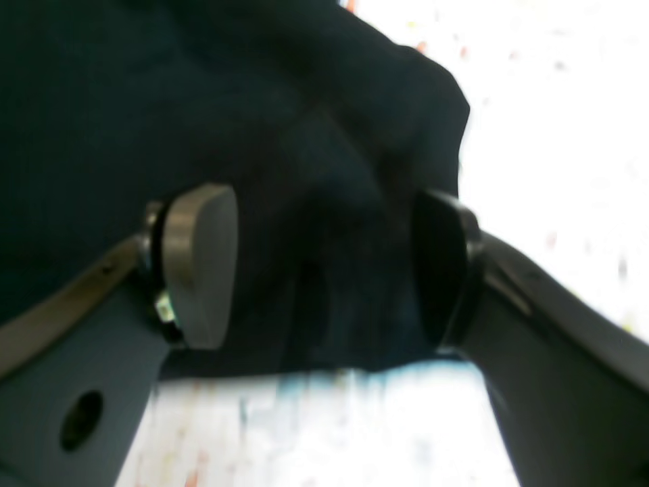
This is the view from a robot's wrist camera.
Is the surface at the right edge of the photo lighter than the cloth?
Yes, it's much lighter.
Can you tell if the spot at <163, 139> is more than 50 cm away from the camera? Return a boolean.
false
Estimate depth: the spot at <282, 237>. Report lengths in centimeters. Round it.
Approximately 19 cm.
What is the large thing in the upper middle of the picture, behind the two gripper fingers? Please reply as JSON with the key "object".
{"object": "dark piece of fabric"}
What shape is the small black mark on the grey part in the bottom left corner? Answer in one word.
Oval
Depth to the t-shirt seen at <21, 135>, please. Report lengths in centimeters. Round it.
I'd estimate 19 cm.
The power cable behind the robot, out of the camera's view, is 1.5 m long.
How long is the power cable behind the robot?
The power cable is 1.5 m long.
